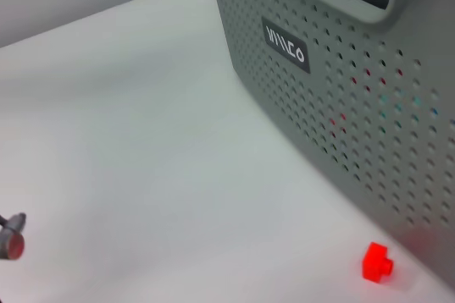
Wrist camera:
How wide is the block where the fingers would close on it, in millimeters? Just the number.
16
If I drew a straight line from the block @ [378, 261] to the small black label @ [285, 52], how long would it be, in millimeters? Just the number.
132
